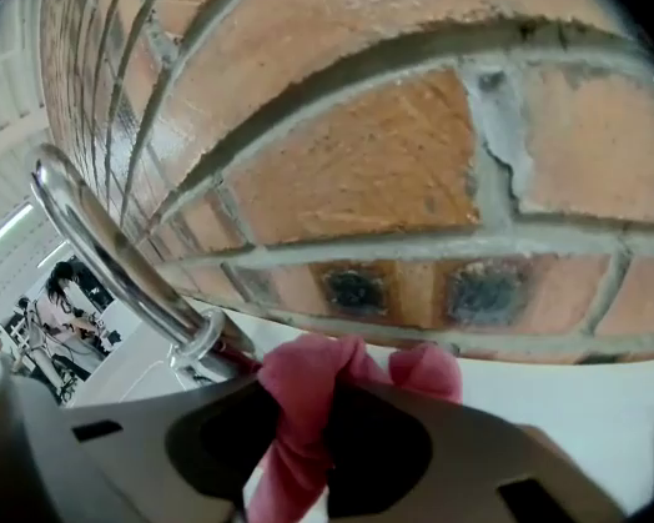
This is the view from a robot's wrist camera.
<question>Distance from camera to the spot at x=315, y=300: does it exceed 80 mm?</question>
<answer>Yes</answer>
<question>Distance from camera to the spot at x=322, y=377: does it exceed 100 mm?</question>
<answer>No</answer>
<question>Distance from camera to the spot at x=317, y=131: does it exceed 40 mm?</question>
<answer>Yes</answer>
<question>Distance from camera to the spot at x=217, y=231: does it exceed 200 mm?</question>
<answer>No</answer>
